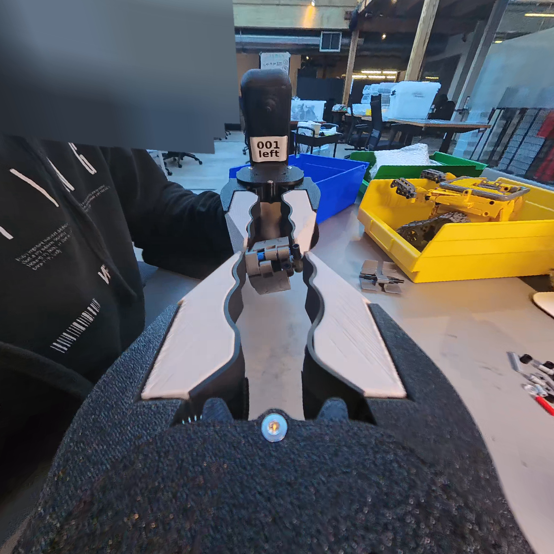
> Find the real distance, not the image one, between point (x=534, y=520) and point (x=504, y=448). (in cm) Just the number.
4.1
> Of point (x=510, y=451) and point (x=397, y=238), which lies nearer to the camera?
point (x=510, y=451)
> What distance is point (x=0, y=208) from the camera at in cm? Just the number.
15.0
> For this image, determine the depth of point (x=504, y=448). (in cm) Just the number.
18.3
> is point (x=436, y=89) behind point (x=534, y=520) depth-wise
yes
